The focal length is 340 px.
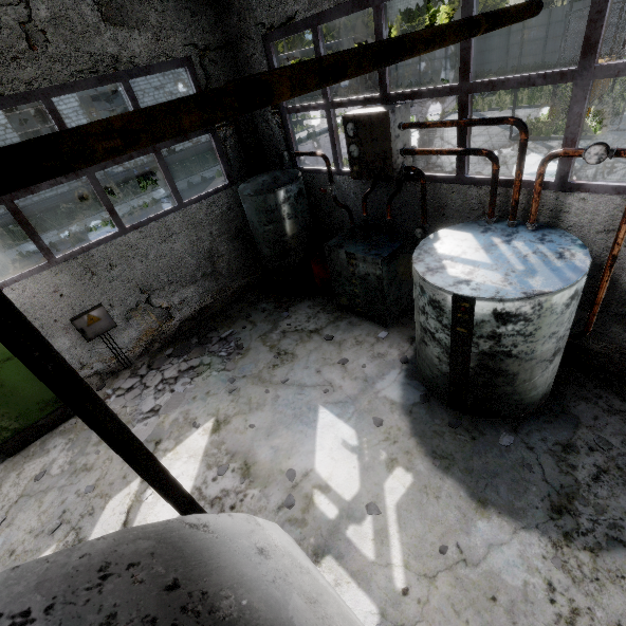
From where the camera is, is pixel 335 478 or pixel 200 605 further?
pixel 335 478

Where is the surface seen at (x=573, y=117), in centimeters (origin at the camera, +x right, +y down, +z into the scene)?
(295, -221, 383)

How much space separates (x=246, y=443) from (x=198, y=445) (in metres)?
0.86

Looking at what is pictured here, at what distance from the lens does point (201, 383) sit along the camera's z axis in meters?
6.74

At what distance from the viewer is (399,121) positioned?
5.11 meters

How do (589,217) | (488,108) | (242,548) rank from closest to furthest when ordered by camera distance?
(242,548) → (589,217) → (488,108)

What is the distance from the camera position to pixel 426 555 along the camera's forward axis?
3744 millimetres

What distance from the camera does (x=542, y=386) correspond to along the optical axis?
14.9 ft

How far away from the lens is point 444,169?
542 inches

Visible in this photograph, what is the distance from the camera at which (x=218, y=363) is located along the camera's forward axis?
23.3ft

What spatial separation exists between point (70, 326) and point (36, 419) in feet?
5.96

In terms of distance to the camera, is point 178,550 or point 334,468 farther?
point 334,468

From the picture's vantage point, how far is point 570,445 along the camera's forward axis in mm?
4323

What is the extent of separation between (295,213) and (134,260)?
11.5ft

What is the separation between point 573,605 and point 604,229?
408 cm

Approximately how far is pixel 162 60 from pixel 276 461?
7353 mm

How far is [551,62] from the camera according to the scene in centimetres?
2695

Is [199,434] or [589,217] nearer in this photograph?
[589,217]

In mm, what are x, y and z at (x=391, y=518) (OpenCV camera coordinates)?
(962, 2516, 4109)

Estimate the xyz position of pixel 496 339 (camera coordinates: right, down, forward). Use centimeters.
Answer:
(215, 32, 395)

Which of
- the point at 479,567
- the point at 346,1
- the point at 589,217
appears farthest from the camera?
the point at 346,1

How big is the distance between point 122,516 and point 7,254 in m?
19.5

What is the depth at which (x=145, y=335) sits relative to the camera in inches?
305
